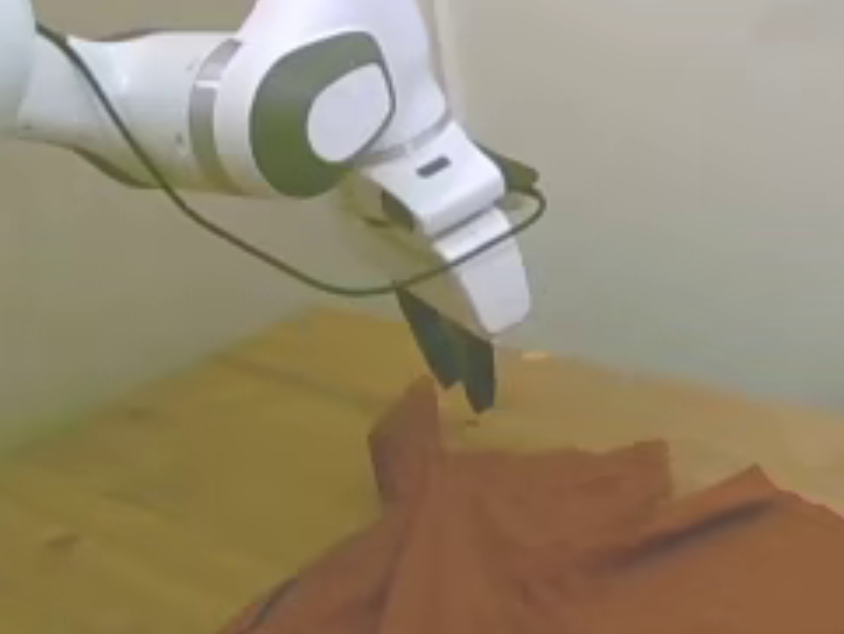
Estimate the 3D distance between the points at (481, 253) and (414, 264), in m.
0.078
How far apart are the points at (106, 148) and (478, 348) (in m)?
0.279
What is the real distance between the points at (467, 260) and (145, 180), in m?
0.196
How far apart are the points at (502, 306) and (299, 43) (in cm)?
20.5
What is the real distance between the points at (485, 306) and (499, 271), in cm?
2.3
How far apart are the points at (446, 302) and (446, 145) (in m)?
0.101
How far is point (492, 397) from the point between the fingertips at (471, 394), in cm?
2.6
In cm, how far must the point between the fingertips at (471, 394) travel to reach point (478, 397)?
3.0
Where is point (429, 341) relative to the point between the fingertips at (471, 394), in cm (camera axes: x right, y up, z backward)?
-2.9, 3.8, 0.9
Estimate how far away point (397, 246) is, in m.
0.902
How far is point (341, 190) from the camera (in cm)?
86.3
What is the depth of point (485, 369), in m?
0.930
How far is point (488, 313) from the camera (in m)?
0.832
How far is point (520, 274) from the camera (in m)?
0.840
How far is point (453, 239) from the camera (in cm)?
82.3
